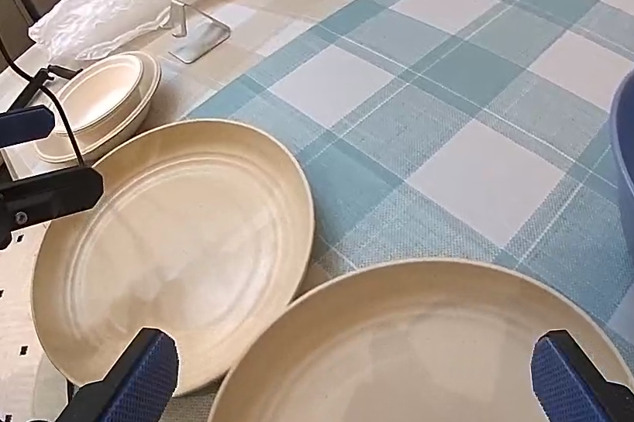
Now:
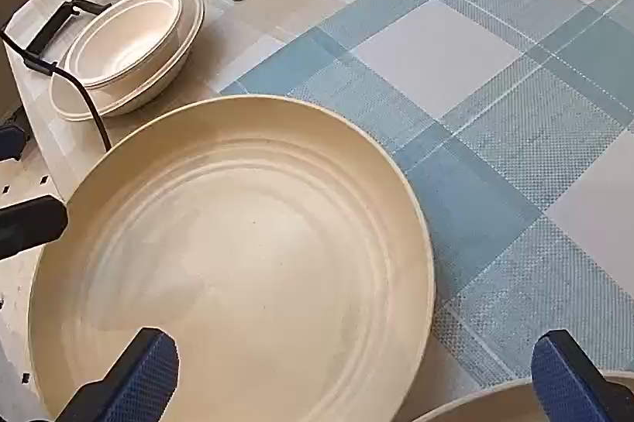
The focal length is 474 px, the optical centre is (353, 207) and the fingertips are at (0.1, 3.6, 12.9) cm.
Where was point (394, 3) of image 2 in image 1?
[303, 51]
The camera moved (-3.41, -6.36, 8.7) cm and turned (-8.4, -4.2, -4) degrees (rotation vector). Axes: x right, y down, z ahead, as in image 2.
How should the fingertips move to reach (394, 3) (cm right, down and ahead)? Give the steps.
In image 1: (303, 51)
Lens distortion: too large to triangulate
Depth by eye ≈ 31.4 cm
Right of the camera ≈ 2.9 cm
Down from the camera ≈ -14.5 cm
Offset = (right, down, depth) − fingertips = (2.9, -14.5, 31.4) − (0.1, 3.6, 12.9) = (2.8, -18.1, 18.5) cm
Between the fingers? no
